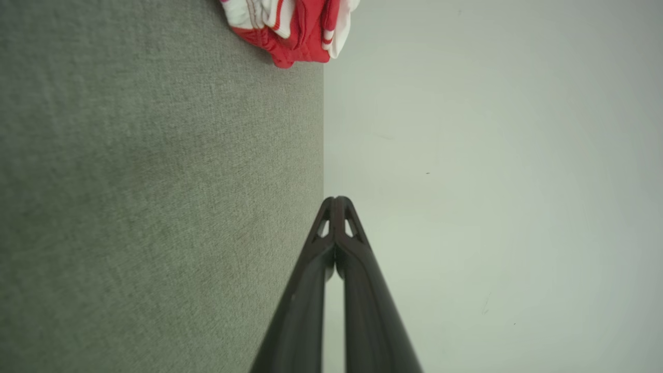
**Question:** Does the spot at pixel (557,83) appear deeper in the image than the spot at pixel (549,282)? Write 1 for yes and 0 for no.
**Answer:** 0

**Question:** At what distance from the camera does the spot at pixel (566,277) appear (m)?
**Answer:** 0.470

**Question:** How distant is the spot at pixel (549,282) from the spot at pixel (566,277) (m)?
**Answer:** 0.033

